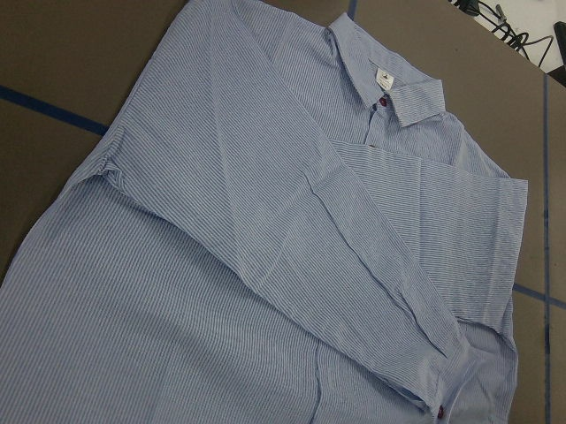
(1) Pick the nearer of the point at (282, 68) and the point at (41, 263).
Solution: The point at (41, 263) is nearer the lens.
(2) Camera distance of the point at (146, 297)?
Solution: About 12.9 inches.
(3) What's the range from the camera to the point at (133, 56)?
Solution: 14.5 inches from the camera.
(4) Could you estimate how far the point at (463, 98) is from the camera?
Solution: It's 23.2 inches away.
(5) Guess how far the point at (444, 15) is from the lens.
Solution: It's 24.0 inches away.
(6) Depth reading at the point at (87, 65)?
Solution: Around 13.7 inches.
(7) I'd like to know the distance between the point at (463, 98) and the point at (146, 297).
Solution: Estimated: 20.0 inches.
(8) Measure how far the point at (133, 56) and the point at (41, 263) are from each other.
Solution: roughly 7.7 inches
